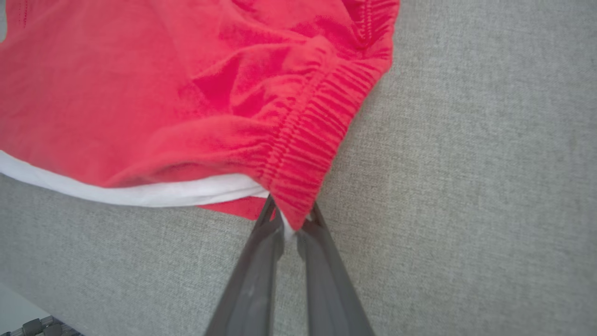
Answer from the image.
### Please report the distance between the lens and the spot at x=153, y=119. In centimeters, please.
12.6 centimeters

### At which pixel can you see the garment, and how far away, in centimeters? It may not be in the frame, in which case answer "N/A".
x=140, y=94, 13.1 centimeters

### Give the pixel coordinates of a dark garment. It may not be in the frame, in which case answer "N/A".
N/A

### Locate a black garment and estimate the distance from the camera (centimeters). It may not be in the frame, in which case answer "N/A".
N/A

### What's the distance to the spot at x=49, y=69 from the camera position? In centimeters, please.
14.7 centimeters

